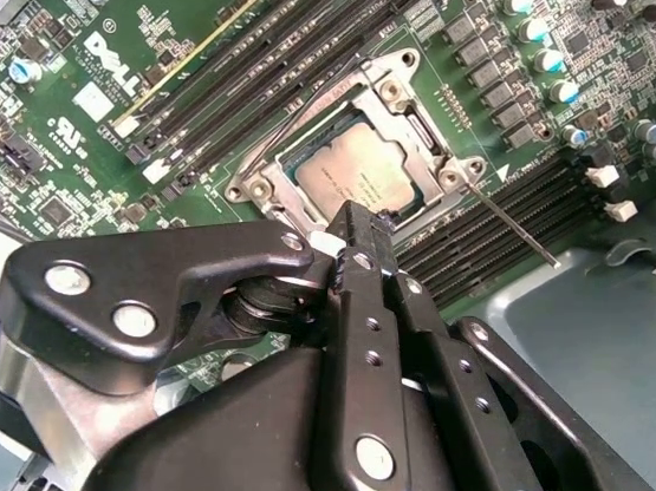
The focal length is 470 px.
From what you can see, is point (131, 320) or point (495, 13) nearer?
point (131, 320)

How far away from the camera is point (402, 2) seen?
0.182 m

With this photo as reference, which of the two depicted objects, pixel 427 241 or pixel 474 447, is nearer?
pixel 474 447

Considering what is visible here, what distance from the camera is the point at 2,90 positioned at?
196 millimetres

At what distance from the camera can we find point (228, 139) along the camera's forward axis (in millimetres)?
202

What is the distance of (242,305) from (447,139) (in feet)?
0.436

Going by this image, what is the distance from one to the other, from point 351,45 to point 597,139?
0.115 m

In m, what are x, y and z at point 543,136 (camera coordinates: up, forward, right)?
(0.048, 0.204, 0.094)

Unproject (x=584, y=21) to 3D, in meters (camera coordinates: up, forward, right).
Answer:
(0.089, 0.186, 0.101)

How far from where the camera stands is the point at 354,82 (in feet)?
0.636

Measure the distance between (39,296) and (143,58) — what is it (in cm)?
15.6

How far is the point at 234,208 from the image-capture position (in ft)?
0.717

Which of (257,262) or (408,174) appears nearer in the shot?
(257,262)

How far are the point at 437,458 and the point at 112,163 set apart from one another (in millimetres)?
190

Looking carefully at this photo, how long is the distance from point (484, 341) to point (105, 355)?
0.085 meters

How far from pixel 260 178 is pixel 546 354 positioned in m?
0.144

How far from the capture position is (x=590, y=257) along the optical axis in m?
0.222

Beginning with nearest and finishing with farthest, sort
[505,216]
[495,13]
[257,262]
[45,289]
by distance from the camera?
[45,289] < [257,262] < [495,13] < [505,216]

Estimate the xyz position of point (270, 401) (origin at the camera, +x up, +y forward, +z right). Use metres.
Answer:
(-0.025, 0.073, -0.009)

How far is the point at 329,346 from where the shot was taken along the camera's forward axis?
8.8 centimetres

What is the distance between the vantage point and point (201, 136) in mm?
200

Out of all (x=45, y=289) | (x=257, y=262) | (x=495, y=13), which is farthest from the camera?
(x=495, y=13)

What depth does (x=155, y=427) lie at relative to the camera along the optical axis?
6.2cm
